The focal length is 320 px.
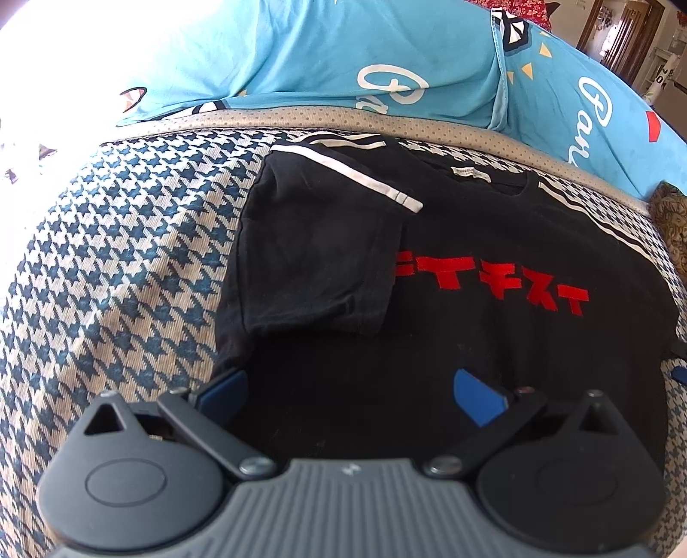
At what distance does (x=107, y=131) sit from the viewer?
0.26 meters

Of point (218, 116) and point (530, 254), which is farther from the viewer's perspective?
point (218, 116)

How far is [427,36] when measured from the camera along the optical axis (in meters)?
0.25

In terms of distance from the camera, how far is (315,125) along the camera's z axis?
0.29 m

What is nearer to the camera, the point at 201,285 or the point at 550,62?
the point at 201,285

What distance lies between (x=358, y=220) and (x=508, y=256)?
0.12 meters

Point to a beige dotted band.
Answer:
[300,117]

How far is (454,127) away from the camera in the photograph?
1.020ft

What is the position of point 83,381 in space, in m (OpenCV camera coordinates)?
(-0.167, 0.053, 0.143)

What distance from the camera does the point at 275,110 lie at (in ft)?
0.93

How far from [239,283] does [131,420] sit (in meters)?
0.13

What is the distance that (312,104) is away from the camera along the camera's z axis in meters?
0.29

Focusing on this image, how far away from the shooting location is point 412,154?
0.27 m

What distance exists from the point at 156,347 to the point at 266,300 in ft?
0.25

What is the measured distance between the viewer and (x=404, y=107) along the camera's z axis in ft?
1.01

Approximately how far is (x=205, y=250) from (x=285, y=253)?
2.30 inches

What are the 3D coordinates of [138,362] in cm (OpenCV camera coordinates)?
(-13.0, 4.0, 16.1)

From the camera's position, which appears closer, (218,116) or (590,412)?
(590,412)
